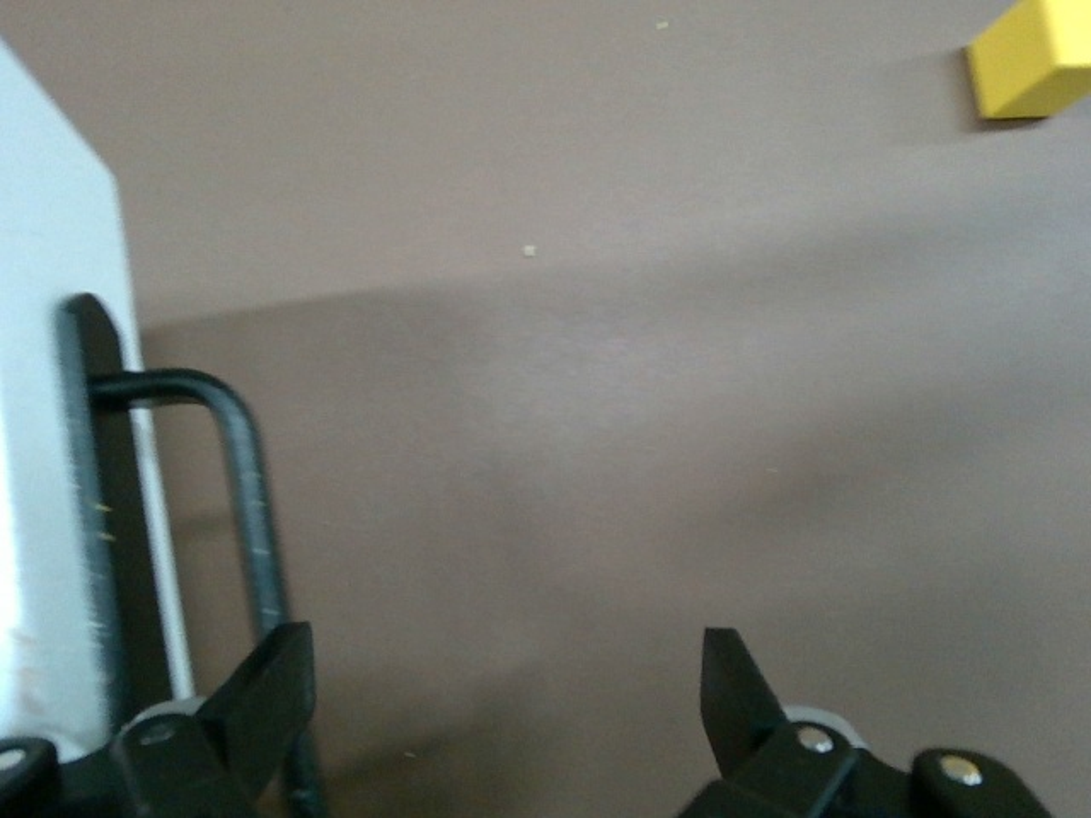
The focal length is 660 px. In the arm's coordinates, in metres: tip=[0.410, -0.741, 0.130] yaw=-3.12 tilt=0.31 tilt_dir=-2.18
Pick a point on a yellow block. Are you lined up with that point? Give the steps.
Yellow block: at (1032, 58)
Going straight down, the gripper lands at: (473, 604)
Error right in the image ≈ 0.285 m
Error up in the image ≈ 0.269 m
Image right, in the arm's axes = (cos(yaw), sin(yaw)) = (cos(-3.12), sin(-3.12)) = (-1.000, -0.022)
Image up, in the arm's axes = (-sin(yaw), cos(yaw)) = (0.022, -1.000)
Move = error right × image right + error up × image up = 0.285 × (-1.000, -0.022) + 0.269 × (0.022, -1.000) = (-0.279, -0.275) m
New position = tip + move = (0.410, -0.741) + (-0.279, -0.275) = (0.131, -1.016) m
Distance to move = √((-0.279)² + (-0.275)²) = 0.392 m
Lined up (within 0.02 m)? 0.392 ≥ 0.02, so no
